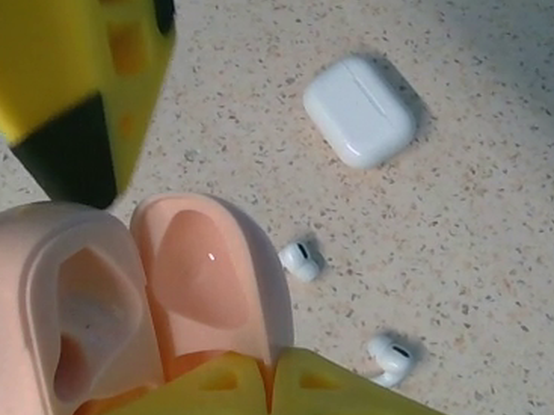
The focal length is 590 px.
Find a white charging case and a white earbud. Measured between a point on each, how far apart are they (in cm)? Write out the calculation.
White charging case: pixel (358, 112), depth ≈ 30.7 cm
White earbud: pixel (391, 356), depth ≈ 27.6 cm
Difference across the image ≈ 11.8 cm
Depth difference = 30.7 - 27.6 = 3.1 cm
Distance = √(difference across the image² + depth difference²) = √(11.8² + 3.1²) = 12.2 cm
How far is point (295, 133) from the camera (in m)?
0.33
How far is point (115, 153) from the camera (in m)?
0.11
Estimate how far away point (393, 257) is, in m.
0.30
